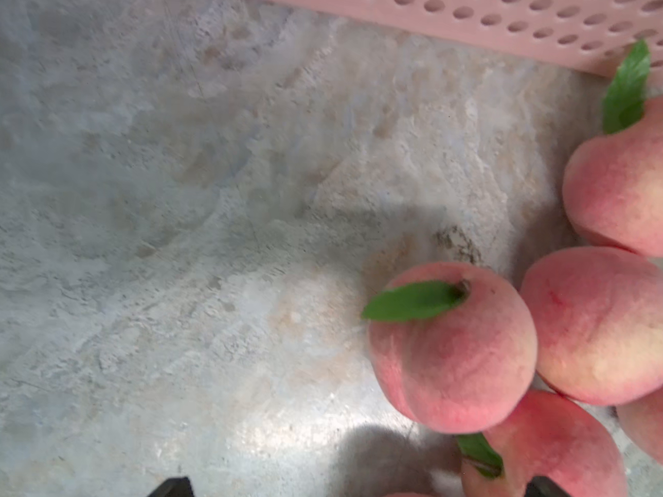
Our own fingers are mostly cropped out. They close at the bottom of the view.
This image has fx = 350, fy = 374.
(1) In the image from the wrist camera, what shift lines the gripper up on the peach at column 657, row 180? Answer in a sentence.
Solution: Adjust 13.4 cm to the right and 6.2 cm up.
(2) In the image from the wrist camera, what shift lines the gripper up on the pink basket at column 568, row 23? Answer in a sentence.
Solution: Adjust 10.0 cm to the right and 12.1 cm up.
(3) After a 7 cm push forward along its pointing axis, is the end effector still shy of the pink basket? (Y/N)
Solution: Y
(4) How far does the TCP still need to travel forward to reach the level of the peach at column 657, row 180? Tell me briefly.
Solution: Around 9.6 cm forward.
